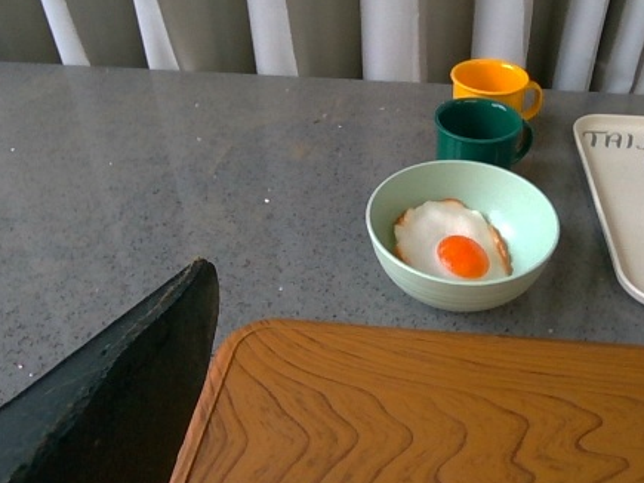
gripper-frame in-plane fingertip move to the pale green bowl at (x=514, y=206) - right: 78 mm and down: 181 mm
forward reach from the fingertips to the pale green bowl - 283 mm
